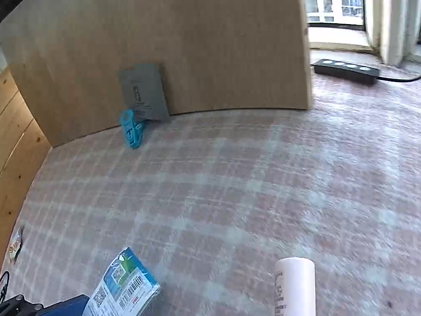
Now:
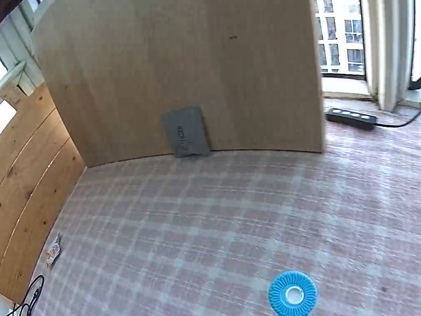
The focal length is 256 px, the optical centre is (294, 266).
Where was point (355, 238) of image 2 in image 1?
[349, 227]
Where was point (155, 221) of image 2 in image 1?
[103, 206]
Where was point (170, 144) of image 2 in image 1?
[125, 112]
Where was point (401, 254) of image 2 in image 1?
[415, 253]
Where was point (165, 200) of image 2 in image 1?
[115, 179]
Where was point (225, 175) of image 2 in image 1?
[183, 143]
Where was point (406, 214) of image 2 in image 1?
out of view
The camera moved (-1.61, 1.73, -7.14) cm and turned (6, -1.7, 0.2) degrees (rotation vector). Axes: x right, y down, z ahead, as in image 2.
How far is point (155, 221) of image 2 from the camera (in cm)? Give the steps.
Match in image 1: (103, 206)
Lens distortion: too large to triangulate
Estimated depth ≈ 29.3 cm
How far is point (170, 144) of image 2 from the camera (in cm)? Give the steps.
Match in image 1: (125, 112)
Lens distortion: too large to triangulate
Estimated depth ≈ 31.2 cm
